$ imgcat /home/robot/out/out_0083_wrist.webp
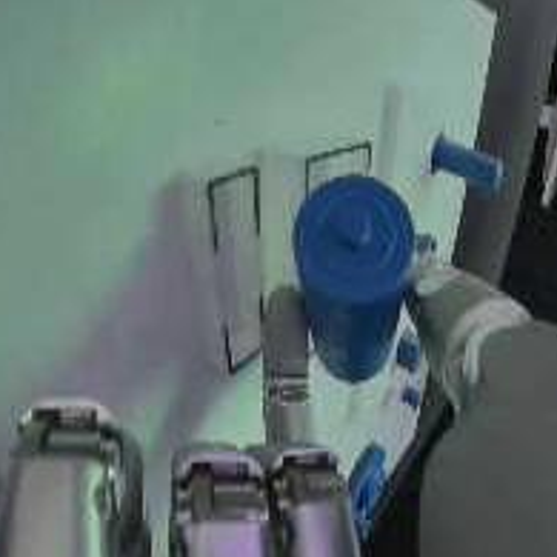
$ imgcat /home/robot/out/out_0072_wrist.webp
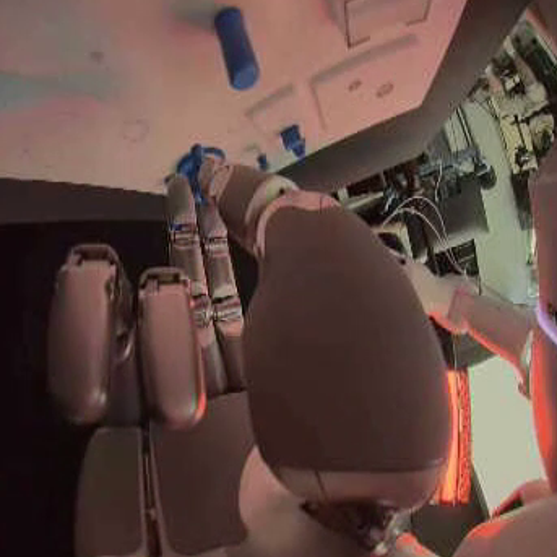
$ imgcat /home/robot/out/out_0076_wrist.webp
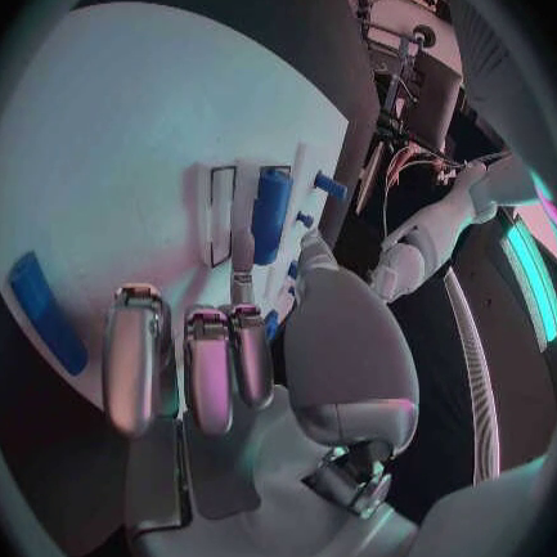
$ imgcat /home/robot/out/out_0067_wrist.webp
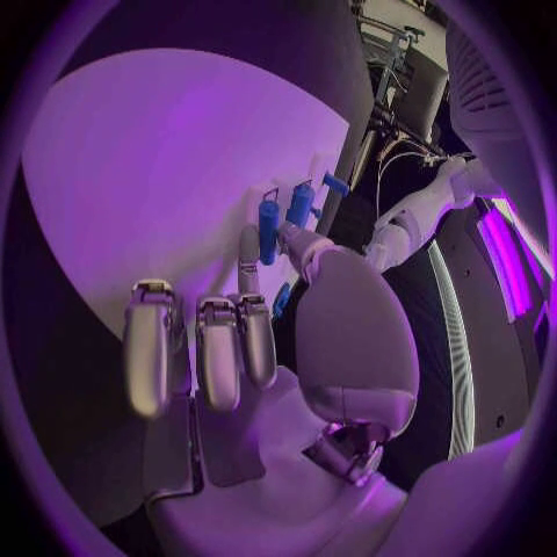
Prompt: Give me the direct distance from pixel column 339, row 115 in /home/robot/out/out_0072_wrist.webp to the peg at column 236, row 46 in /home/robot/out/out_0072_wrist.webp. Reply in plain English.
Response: Looks like 0.202 meters.

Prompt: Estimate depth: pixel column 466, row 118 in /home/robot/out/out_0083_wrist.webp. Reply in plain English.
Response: Its depth is about 0.268 meters.

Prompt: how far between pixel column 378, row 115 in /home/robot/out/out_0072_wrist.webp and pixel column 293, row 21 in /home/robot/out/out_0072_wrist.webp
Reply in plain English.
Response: Just about 0.217 meters.

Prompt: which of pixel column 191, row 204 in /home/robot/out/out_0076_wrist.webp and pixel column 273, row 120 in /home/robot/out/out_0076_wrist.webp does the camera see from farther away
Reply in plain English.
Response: It's pixel column 273, row 120 in /home/robot/out/out_0076_wrist.webp.

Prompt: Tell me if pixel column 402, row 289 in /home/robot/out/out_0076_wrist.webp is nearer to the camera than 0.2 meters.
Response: No.

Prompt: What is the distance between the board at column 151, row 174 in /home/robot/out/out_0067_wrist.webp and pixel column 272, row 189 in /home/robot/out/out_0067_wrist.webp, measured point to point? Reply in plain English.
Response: Roughly 0.084 meters in a straight line.

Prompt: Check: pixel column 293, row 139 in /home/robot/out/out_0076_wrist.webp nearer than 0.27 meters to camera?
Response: Yes.

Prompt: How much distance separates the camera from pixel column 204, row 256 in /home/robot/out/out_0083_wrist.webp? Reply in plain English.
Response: It's 0.121 meters away.

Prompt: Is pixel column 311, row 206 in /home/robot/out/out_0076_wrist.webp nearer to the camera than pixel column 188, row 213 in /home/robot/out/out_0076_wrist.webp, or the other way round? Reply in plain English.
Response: pixel column 188, row 213 in /home/robot/out/out_0076_wrist.webp

